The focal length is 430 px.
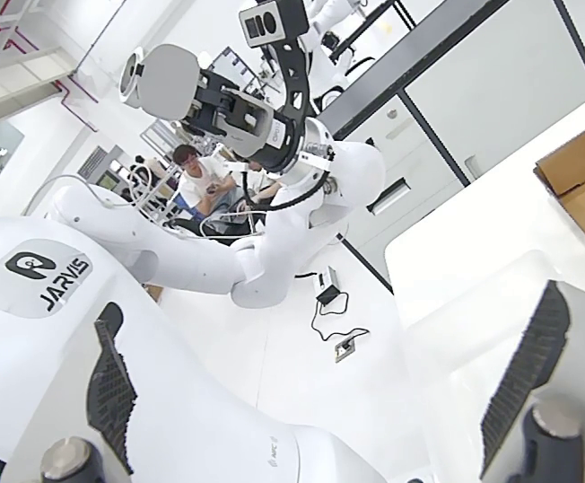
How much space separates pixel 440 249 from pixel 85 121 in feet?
20.770

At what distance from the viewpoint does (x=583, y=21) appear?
262.5 cm

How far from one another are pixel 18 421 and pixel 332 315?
2.260 meters

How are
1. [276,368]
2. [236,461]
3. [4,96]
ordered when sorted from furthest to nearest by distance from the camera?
[4,96], [276,368], [236,461]

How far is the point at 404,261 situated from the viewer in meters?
0.843

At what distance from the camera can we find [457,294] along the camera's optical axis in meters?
0.654

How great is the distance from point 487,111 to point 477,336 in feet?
2.192

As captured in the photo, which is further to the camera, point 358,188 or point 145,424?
point 358,188

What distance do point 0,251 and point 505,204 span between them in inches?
27.78

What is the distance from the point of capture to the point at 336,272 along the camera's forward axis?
275.9 cm

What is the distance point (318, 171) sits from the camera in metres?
0.469

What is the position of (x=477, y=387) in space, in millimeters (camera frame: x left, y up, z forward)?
(-226, -182, 499)

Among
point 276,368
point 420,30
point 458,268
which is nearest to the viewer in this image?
point 458,268

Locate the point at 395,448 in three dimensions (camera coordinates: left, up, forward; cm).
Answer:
(-35.9, -76.4, 147.2)

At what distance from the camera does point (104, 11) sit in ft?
18.691

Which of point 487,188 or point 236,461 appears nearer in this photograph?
point 236,461

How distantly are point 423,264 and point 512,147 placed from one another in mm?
503

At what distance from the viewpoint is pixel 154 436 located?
14.72 inches

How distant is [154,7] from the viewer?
5.506 metres

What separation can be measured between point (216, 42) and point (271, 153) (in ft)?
18.573

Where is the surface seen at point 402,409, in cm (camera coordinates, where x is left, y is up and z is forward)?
(-41.0, -66.1, 158.6)

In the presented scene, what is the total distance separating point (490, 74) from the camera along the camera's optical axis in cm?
98.0

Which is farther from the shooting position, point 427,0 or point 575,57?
point 427,0
